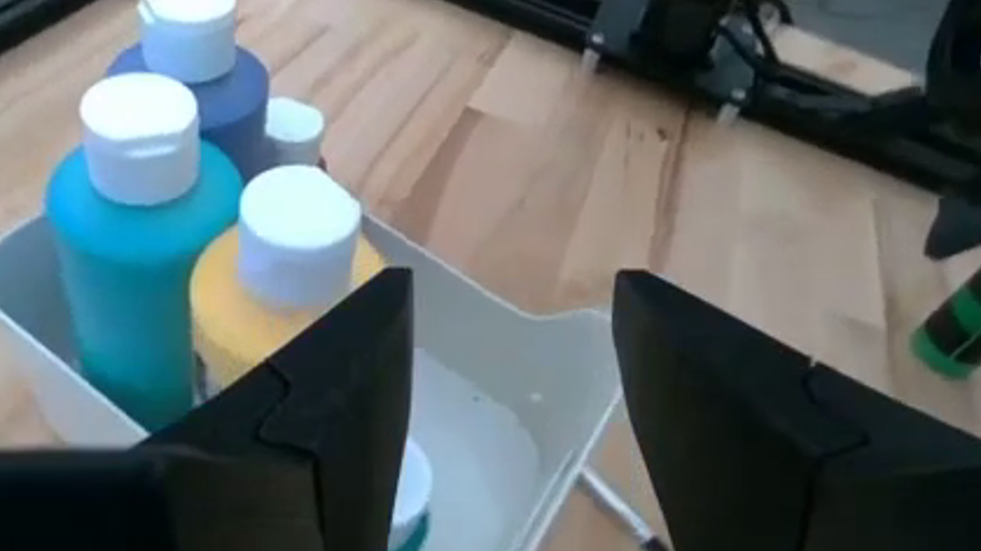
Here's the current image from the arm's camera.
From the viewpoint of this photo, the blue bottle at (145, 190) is 19 cm away.
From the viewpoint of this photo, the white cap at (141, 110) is 18 cm away.
